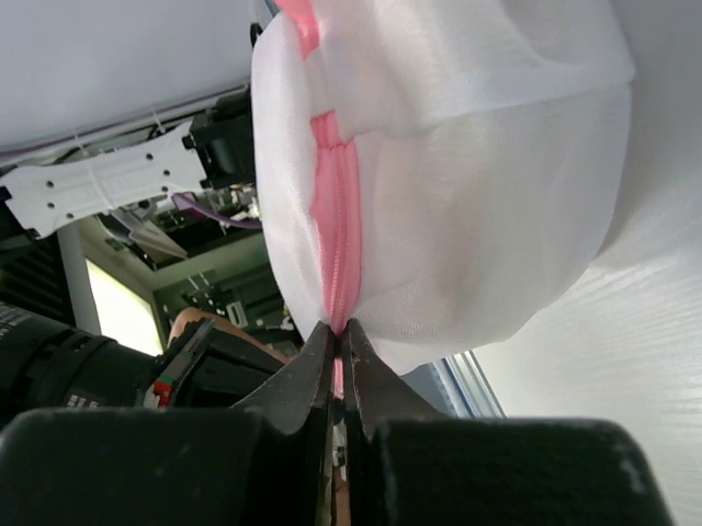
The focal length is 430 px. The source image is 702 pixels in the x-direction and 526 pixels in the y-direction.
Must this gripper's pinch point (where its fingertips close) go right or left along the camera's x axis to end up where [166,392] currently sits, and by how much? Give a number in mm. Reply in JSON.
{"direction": "left", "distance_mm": 80}

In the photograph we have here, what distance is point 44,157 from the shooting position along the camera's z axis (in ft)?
2.44

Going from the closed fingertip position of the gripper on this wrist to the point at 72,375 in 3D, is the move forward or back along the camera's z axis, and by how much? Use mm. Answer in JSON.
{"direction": "forward", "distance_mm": 61}

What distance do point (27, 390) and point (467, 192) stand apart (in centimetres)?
22.2

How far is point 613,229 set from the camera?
0.16m

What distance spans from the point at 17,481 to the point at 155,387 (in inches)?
7.00

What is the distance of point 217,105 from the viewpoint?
434 mm

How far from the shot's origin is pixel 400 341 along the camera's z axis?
0.467ft

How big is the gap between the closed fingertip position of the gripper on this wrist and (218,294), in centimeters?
521.7

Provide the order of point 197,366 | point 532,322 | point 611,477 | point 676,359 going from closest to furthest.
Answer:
point 611,477 < point 676,359 < point 197,366 < point 532,322

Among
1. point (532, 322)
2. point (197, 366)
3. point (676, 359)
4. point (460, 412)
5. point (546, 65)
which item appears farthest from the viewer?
point (460, 412)

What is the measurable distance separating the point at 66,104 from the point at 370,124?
2.563 ft

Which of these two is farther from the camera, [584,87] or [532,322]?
[532,322]

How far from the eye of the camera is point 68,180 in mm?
432

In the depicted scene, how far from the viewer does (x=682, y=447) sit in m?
0.17

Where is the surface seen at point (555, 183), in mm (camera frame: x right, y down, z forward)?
(65, -26, 136)

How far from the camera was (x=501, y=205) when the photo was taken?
131mm

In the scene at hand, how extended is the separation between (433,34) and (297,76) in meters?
0.04

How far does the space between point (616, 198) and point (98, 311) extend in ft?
15.14

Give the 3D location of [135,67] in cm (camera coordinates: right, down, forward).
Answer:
(-35.2, -32.6, 69.4)

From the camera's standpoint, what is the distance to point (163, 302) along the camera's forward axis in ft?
16.62

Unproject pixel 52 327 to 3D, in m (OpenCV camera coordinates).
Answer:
(-0.159, 0.032, 0.226)

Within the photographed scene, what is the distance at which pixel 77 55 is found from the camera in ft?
2.09

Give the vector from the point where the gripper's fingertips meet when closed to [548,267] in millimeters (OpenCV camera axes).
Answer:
(73, -20, 2)

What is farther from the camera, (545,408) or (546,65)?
(545,408)

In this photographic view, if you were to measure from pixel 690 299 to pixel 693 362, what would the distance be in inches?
1.00
